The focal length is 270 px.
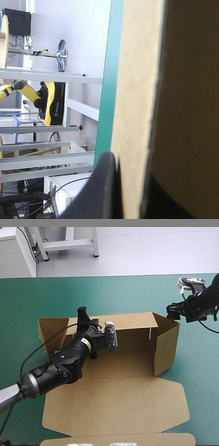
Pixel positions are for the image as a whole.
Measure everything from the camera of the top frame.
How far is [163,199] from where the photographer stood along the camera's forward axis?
79 mm

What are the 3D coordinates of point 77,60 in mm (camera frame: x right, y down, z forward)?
(-356, -547, 3011)

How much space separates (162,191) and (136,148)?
15 mm

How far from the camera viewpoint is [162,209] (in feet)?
0.243

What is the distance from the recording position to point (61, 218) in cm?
7.2

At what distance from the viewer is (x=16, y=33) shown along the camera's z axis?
435.9 cm

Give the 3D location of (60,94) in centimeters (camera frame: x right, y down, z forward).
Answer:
(-53.3, -15.9, 296.2)

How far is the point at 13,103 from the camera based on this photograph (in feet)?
13.640

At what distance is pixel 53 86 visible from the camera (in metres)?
2.900

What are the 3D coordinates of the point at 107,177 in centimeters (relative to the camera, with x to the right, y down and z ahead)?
(-0.1, 2.3, 9.4)

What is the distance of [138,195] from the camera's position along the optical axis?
8.1 centimetres

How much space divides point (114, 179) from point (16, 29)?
4691mm

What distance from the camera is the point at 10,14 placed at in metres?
4.283

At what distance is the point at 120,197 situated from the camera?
9.4cm
